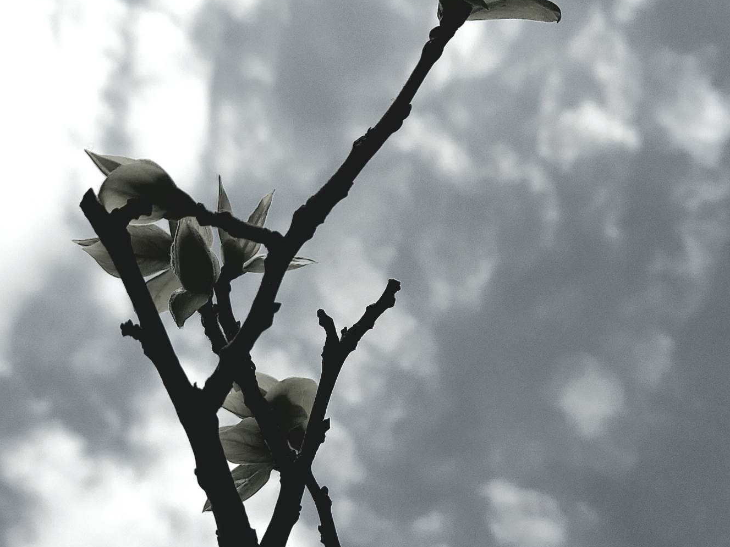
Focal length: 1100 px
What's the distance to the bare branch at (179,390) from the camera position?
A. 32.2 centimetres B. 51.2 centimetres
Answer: A
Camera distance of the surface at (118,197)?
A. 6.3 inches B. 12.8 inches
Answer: B
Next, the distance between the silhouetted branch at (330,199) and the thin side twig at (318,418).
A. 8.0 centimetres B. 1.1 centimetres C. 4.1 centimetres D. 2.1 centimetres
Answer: A
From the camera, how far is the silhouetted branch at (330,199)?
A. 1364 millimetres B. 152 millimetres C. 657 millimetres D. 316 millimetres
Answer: D
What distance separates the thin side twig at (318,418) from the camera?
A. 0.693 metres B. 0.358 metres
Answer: B
